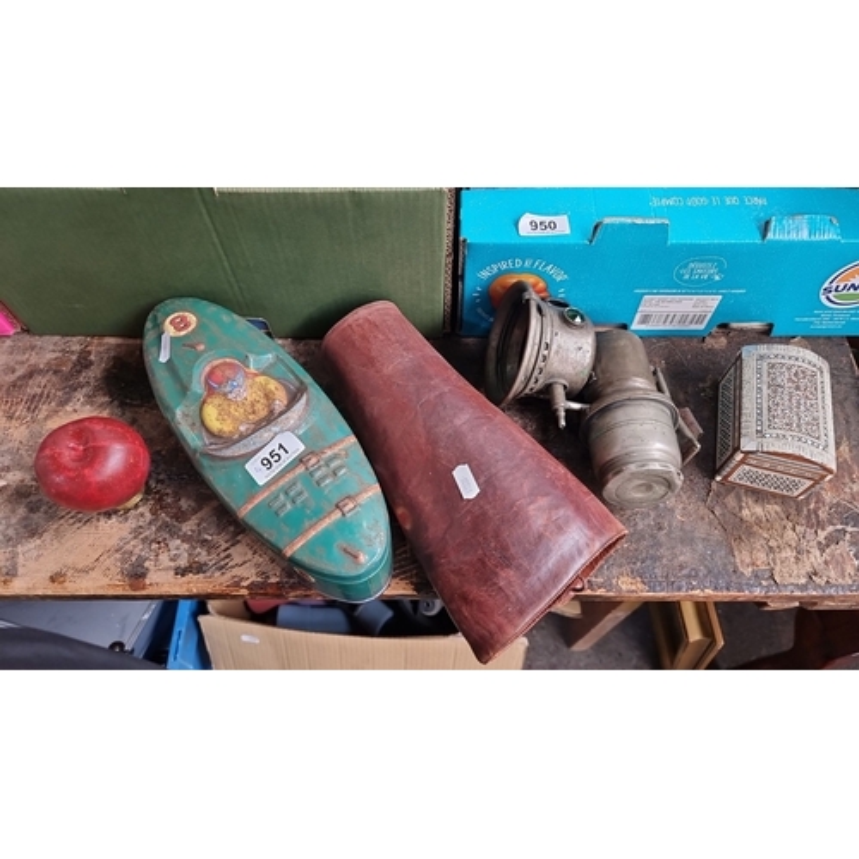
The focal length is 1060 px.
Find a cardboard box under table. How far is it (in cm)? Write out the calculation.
Position in the image: (332, 651)
Opposite edges: (205, 638), (521, 662)
Size in the image = sqrt((521 - 205)^2 + (662 - 638)^2) = 317 px
True size: about 28.3 cm
Depth = focal length * true size / size in the image = 1060 * 28.3 / 317 = 94.6 cm
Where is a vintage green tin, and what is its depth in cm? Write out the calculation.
Position in the image: (270, 445)
Opposite edges: (160, 304), (383, 590)
Size in the image = sqrt((383 - 160)^2 + (590 - 304)^2) = 363 px
True size: about 25.3 cm
Depth = focal length * true size / size in the image = 1060 * 25.3 / 363 = 73.9 cm
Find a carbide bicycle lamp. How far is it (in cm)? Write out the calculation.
Position in the image: (603, 387)
Opposite edges: (502, 301), (681, 485)
Size in the image = sqrt((681 - 502)^2 + (485 - 301)^2) = 257 px
True size: about 18.4 cm
Depth = focal length * true size / size in the image = 1060 * 18.4 / 257 = 75.9 cm
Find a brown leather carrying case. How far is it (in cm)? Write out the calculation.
Position in the image: (425, 493)
Opposite edges: (346, 318), (552, 603)
Size in the image = sqrt((552 - 346)^2 + (603 - 318)^2) = 352 px
True size: about 24.2 cm
Depth = focal length * true size / size in the image = 1060 * 24.2 / 352 = 72.9 cm
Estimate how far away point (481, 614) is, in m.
0.706
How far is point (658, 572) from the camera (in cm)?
75.7
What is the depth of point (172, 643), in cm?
95.0
